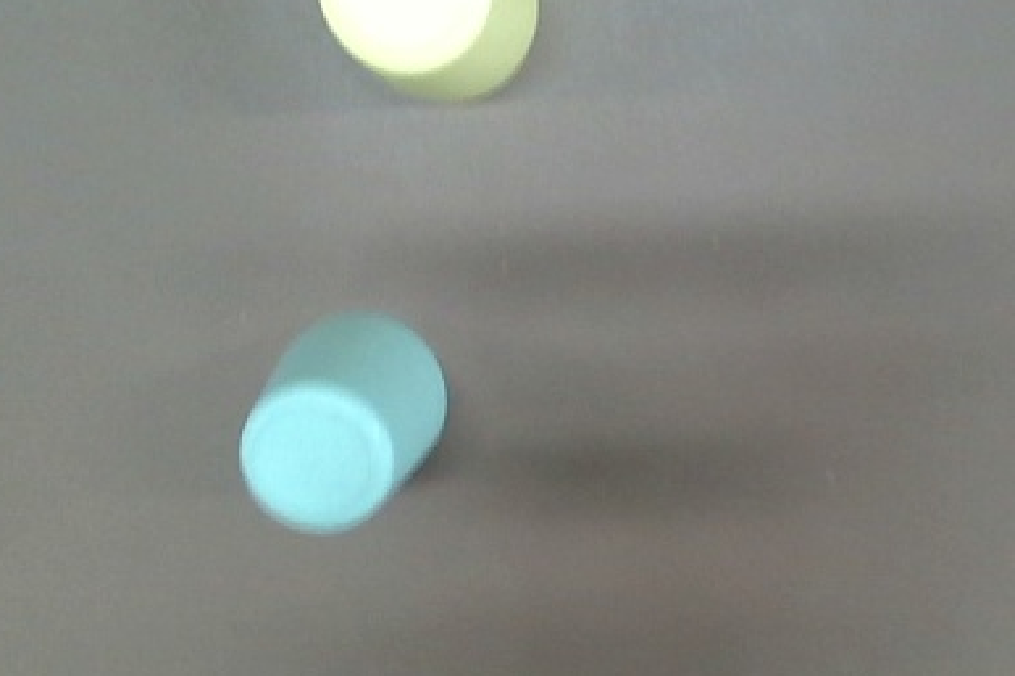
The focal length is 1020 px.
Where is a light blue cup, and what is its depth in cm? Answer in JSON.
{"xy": [345, 422], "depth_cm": 36.0}
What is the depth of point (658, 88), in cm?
40.7
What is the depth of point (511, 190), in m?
0.419
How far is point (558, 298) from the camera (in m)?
0.432
